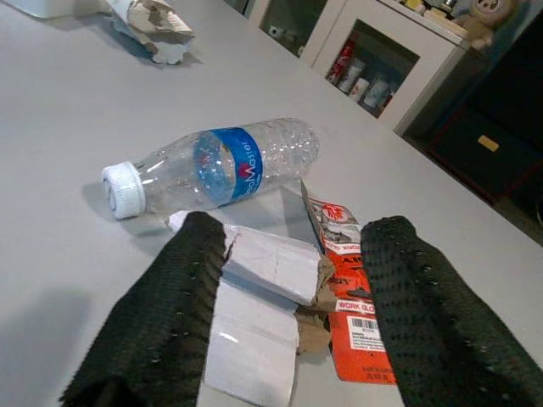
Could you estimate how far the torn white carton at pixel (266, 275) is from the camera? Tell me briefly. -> It's roughly 17.8 cm from the lens.
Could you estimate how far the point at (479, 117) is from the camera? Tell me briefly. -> It's roughly 89.2 cm from the lens.
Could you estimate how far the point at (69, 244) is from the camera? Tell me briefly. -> It's roughly 17.2 cm from the lens.
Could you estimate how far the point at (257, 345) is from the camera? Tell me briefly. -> It's roughly 17.2 cm from the lens.
